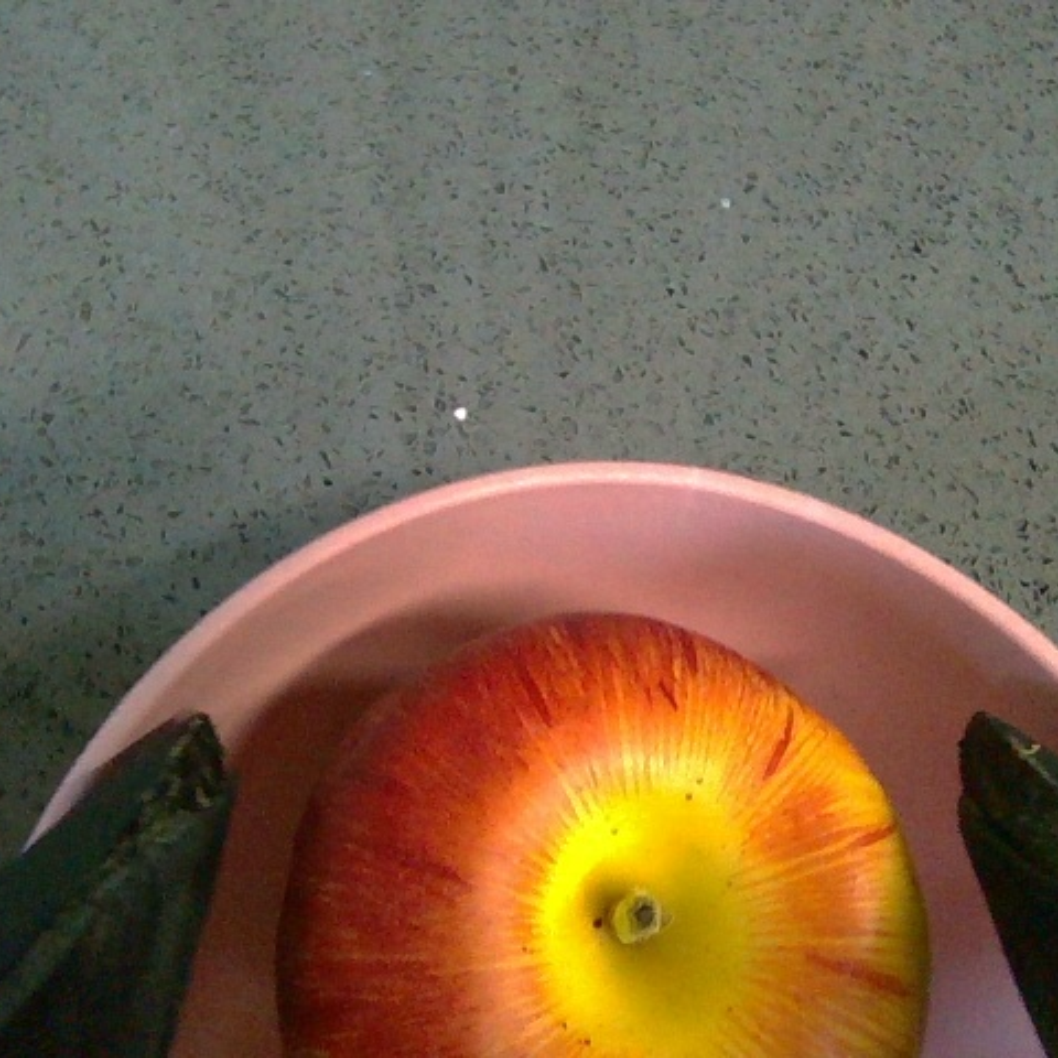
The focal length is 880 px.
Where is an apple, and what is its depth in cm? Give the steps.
Position in the image: (605, 851)
Opposite edges: (298, 837), (902, 837)
Apparent size = 902 - 298 = 604 px
True size: about 6.2 cm
Distance = focal length * true size / apparent size = 880 * 6.2 / 604 = 9.0 cm
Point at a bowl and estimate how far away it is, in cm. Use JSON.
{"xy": [675, 541], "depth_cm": 11.6}
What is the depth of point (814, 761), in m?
0.09
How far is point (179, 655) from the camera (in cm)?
9.8
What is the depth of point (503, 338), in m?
0.19
